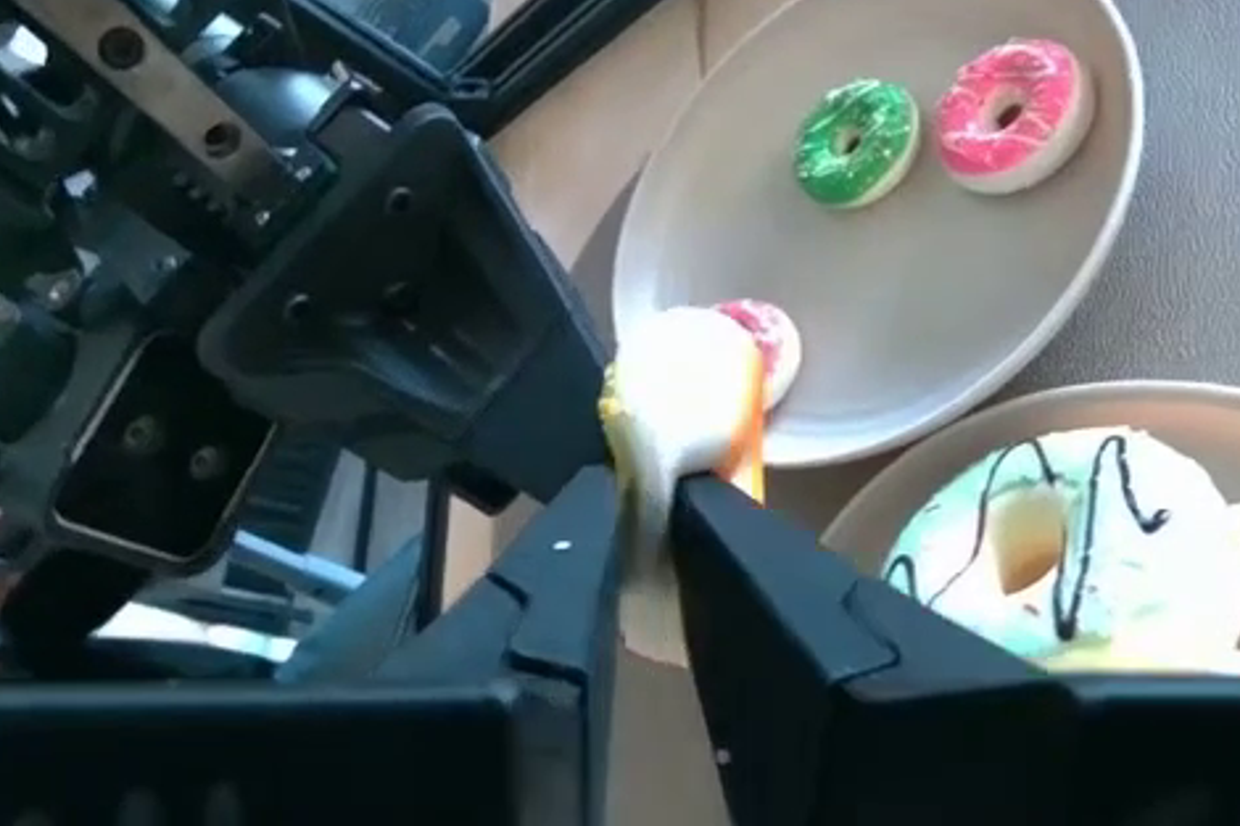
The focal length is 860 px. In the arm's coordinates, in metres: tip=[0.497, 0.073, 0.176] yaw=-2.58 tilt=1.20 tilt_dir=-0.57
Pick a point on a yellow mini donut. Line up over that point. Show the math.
Yellow mini donut: pixel (682, 383)
Where the gripper would land: (1151, 732)
Error right in the picture ≈ 0.005 m, ignoring height (the point only appears left of the landing spot because of the viewpoint)
Error up in the picture ≈ 0.016 m
Picture right, in the arm's axes = (cos(yaw), sin(yaw)) = (cos(-2.58), sin(-2.58)) = (-0.846, -0.533)
Picture up, in the arm's axes = (-sin(yaw), cos(yaw)) = (0.533, -0.846)
Move = error right × picture right + error up × picture up = 0.005 × (-0.846, -0.533) + 0.016 × (0.533, -0.846) = (0.004, -0.016) m
Goal = tip + move = (0.497, 0.073) + (0.004, -0.016) = (0.501, 0.057) m
Length of the move = √(0.004² + (-0.016)²) = 0.016 m
Lined up before moving (within 0.02 m)? 0.016 < 0.02, so yes
